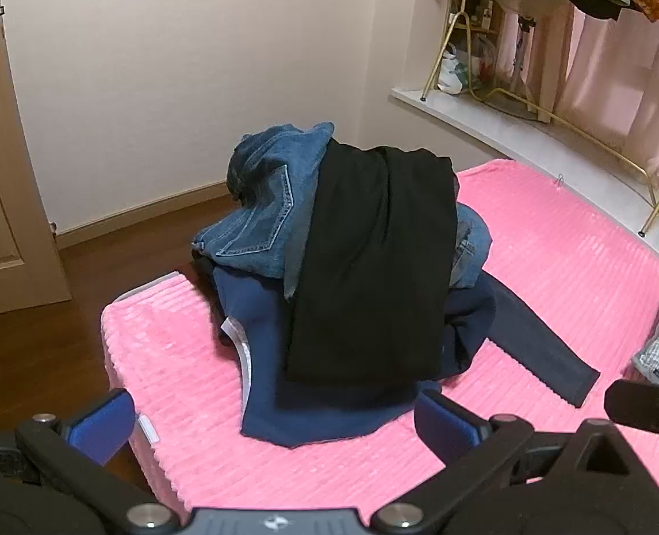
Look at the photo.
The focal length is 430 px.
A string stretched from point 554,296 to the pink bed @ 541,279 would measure 5.2 cm.
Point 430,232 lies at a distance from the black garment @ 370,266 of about 11.0 cm.
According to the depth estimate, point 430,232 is 60.1 cm from the camera.
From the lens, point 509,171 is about 130.6 cm away.
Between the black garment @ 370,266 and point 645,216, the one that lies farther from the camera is point 645,216.
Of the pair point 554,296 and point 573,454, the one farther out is point 554,296.
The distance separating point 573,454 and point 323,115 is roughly 217.5 cm.
